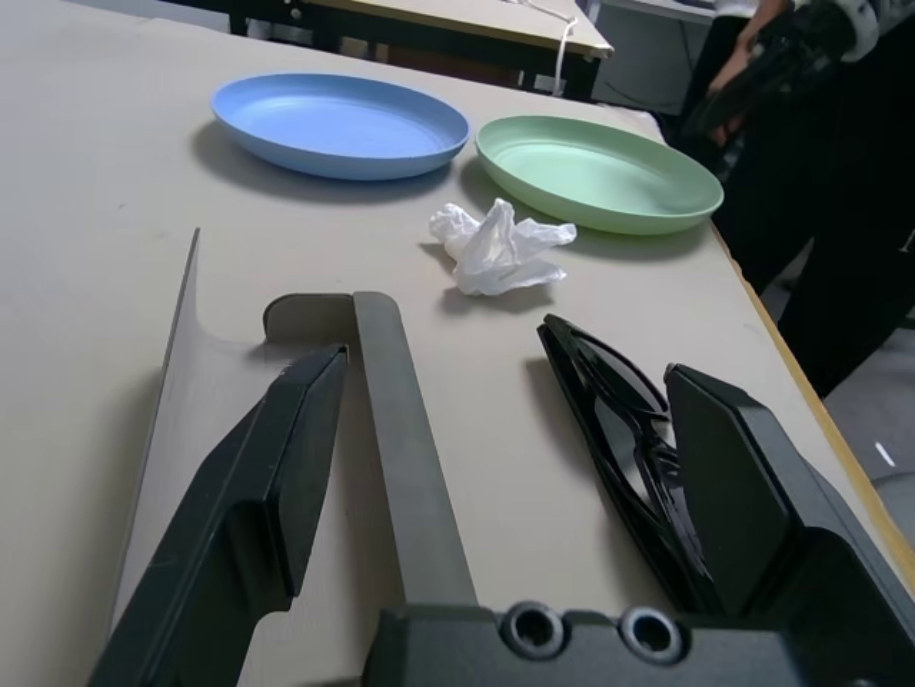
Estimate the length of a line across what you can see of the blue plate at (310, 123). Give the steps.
Real size ≈ 18.3 cm
Endpoints: (216, 114), (467, 139)
Size in the image = √((467 − 216)² + (139 − 114)²) = 252 px
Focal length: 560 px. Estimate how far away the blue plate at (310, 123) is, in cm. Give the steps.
Distance = focal length × real size ÷ size in the image = 560 × 18.3 ÷ 252 = 40.7 cm
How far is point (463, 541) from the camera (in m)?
0.191
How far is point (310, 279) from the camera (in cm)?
29.1
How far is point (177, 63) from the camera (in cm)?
51.8
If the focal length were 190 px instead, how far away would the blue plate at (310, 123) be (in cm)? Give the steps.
Distance = focal length × real size ÷ size in the image = 190 × 18.3 ÷ 252 = 13.8 cm
